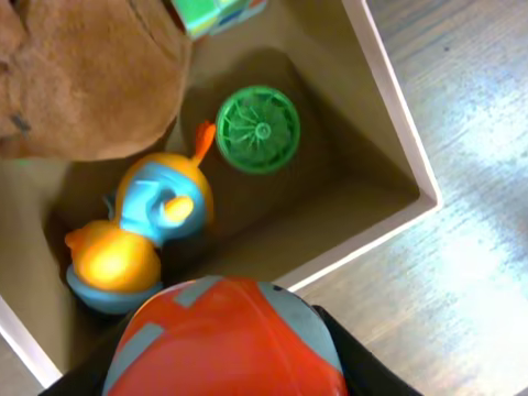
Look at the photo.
the green ridged wheel toy near (259, 117) width, estimated: 5 cm
the green ridged wheel toy near (259, 117) depth (from camera): 21 cm
distance camera to the brown plush toy near (66, 81): 14 cm
real distance the green ridged wheel toy near (259, 117) to the brown plush toy near (66, 81): 11 cm
